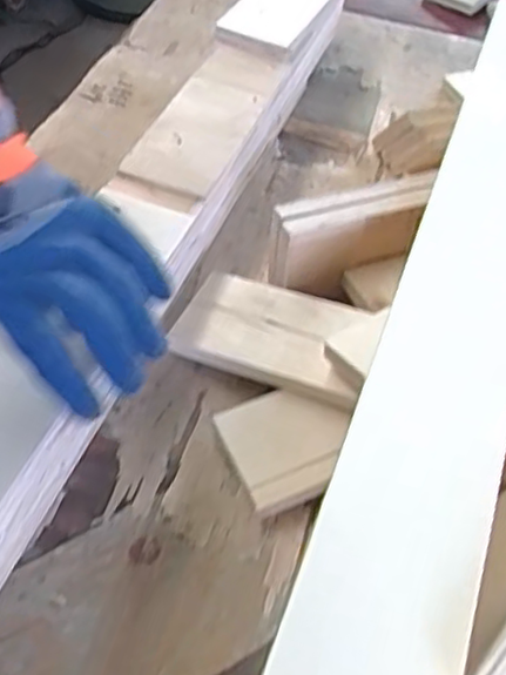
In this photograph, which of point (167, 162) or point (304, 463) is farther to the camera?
point (167, 162)

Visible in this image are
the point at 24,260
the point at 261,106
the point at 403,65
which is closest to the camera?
the point at 24,260

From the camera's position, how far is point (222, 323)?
0.527 meters

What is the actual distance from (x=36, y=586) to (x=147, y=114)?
0.460m

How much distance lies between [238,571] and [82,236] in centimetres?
20.2

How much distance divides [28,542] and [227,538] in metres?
0.110

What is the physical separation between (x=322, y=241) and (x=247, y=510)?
0.190 meters

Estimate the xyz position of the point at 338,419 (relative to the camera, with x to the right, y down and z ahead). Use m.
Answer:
(0.053, 0.050, 0.479)

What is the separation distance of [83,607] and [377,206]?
1.041ft

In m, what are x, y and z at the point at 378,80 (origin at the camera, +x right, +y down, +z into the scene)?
(0.128, -0.262, 0.777)

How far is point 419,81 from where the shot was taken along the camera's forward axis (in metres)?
0.767

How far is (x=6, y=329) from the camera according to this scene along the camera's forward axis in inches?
15.43

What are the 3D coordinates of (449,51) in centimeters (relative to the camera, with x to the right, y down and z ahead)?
(20.9, -30.6, 81.2)

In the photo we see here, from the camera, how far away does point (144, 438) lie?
49.4cm

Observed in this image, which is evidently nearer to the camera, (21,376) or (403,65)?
(21,376)

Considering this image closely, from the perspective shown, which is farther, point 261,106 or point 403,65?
point 403,65

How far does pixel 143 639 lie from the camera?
0.412m

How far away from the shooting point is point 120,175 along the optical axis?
0.544 m

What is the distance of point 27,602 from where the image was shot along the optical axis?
419 millimetres

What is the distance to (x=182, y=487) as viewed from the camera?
0.469 m

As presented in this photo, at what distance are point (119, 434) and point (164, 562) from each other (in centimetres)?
9.1

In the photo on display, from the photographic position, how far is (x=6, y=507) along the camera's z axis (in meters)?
0.377

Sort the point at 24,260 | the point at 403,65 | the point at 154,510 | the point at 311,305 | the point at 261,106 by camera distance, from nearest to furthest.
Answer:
the point at 24,260, the point at 154,510, the point at 311,305, the point at 261,106, the point at 403,65
